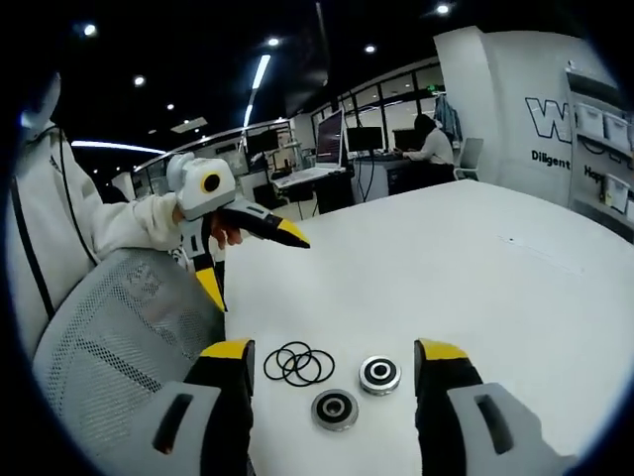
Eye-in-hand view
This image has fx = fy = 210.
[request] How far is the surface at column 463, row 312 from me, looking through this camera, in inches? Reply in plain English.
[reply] That's 9.0 inches.
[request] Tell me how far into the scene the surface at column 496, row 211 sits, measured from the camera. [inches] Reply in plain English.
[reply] 19.6 inches from the camera.
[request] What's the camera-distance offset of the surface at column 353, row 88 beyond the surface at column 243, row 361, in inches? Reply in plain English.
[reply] The surface at column 353, row 88 is 143.0 inches farther back.
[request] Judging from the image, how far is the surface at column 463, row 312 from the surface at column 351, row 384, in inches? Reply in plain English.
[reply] Somewhere around 6.8 inches.
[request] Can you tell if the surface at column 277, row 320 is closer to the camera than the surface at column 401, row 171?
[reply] yes
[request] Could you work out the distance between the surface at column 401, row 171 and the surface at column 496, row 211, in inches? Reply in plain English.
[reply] I get 64.7 inches.
